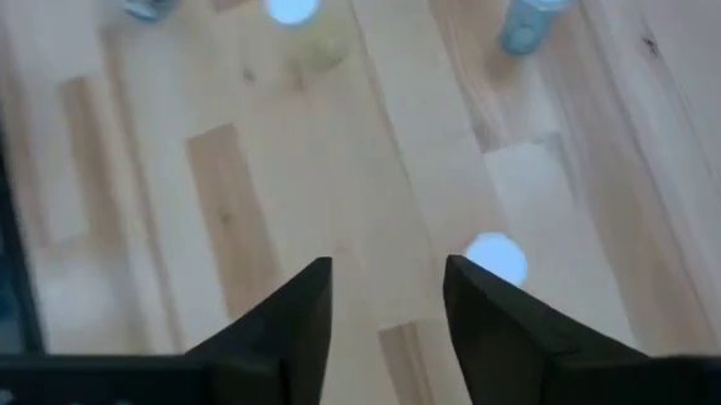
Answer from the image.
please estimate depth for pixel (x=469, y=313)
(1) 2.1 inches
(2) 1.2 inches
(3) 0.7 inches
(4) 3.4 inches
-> (4) 3.4 inches
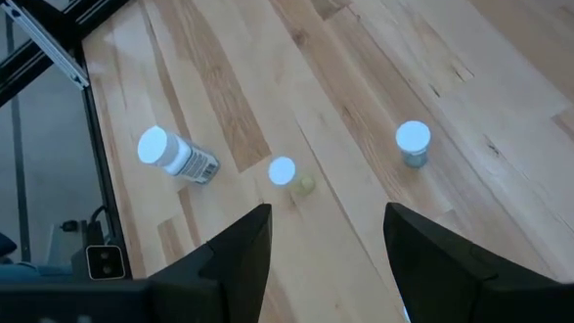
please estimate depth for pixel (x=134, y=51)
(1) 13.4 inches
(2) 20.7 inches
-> (2) 20.7 inches
